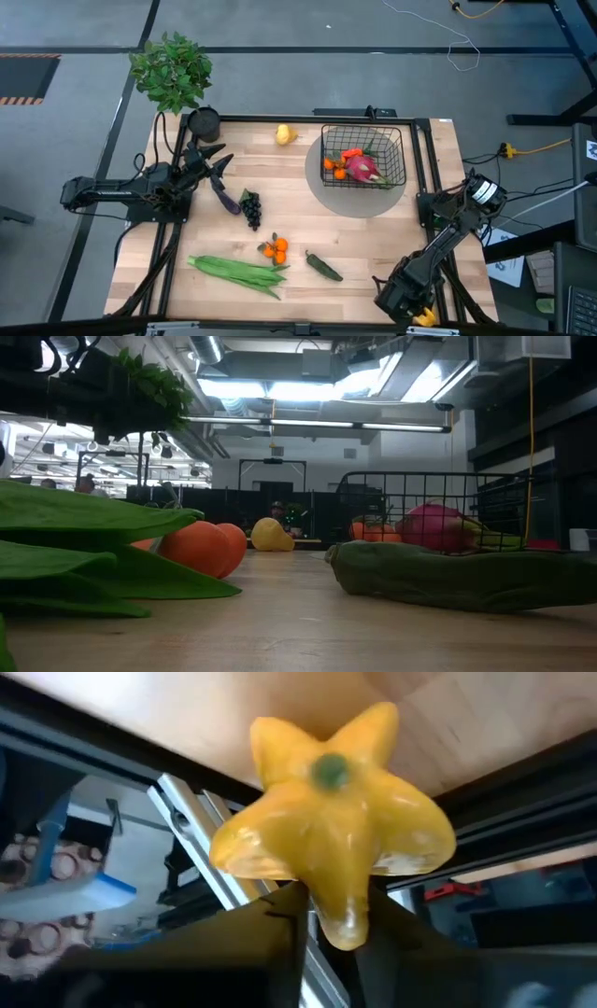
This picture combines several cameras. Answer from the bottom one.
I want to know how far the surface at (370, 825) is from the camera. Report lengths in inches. around 3 inches
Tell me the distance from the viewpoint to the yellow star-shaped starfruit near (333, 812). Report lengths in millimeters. around 82 millimeters
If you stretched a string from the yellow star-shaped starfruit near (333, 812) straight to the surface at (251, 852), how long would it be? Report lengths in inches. around 1 inch
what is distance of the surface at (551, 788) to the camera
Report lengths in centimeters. around 13 centimeters
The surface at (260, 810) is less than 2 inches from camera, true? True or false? false
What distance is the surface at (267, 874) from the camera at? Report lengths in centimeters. around 10 centimeters
